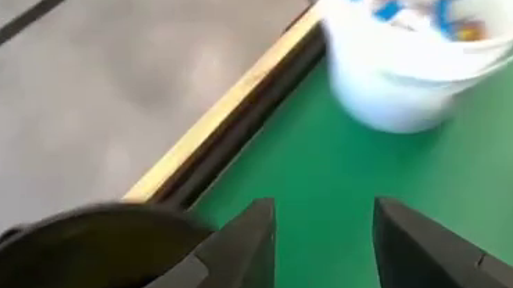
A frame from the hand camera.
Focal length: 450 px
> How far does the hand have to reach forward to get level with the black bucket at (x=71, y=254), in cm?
8.6 cm
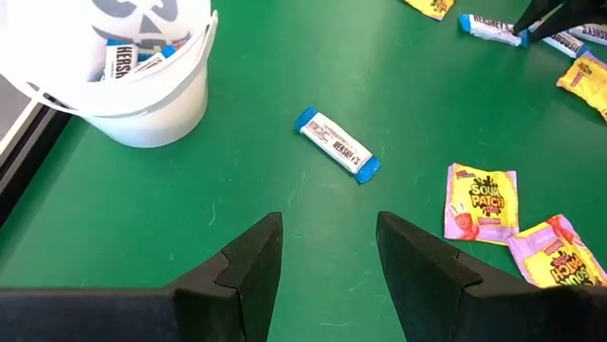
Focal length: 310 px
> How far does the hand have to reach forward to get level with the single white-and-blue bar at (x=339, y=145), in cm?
20.5 cm
